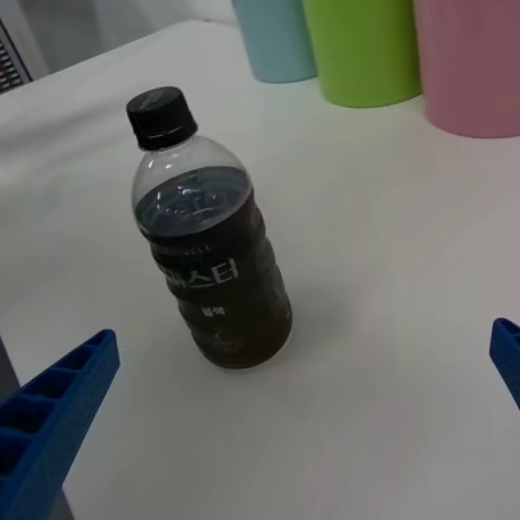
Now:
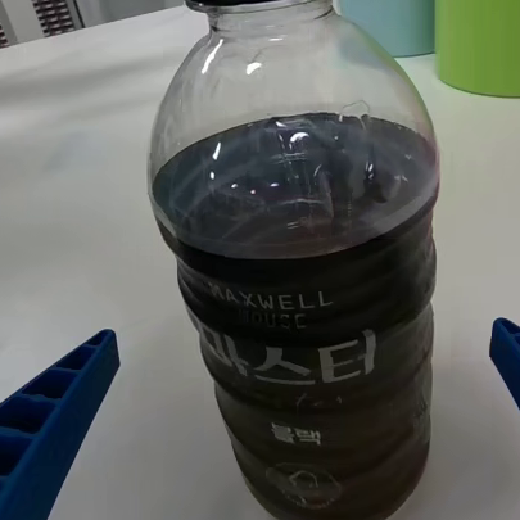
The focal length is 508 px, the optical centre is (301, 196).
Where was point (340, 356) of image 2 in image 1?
[221, 270]
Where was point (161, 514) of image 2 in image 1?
[161, 378]
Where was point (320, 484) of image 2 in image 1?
[231, 336]
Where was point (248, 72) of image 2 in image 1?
[166, 168]
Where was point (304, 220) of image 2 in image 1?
[194, 219]
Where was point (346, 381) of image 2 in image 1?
[227, 282]
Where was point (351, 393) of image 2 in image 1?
[231, 287]
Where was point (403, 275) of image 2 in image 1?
[240, 234]
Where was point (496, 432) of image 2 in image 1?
[330, 311]
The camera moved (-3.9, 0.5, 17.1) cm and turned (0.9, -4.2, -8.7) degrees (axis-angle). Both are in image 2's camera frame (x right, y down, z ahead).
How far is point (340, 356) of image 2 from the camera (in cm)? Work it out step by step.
In image 1: (221, 270)
Lens distortion: small
Without the rotation = (221, 270) rotated by (-0.9, 4.2, 8.7) degrees = (248, 267)
Parallax in x = 248 - 340 = -92 px
Pixels from centre = 248 - 301 = -53 px
Depth = (focal length * move right - pixels from centre * move ahead) / parallax = (508 * (-3.9) - (-53) * 17.1) / (-92) = (-1981.2 - (-906.3)) / (-92) = -1074.9 / (-92) = 11.7 cm
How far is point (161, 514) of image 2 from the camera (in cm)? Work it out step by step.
In image 1: (161, 378)
Lens distortion: too large to triangulate
Estimated depth: about 17.3 cm
